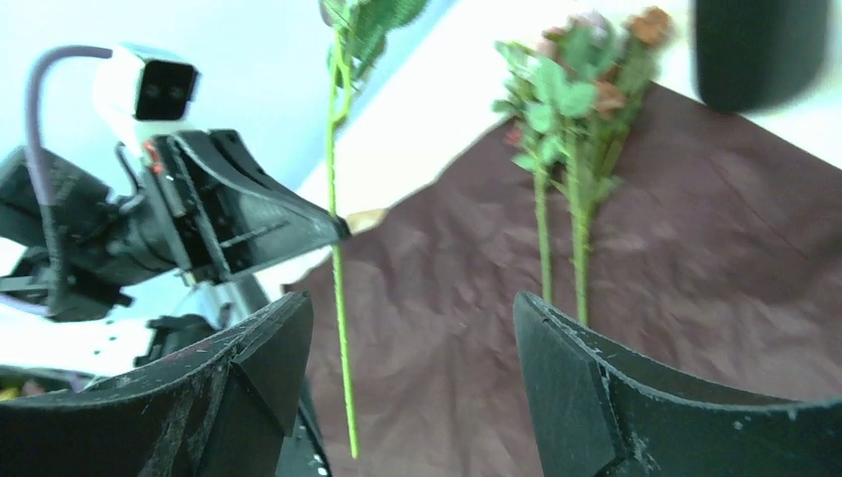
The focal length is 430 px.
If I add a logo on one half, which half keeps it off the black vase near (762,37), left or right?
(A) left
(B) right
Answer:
A
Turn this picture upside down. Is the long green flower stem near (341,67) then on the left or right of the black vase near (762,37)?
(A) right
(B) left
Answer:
A
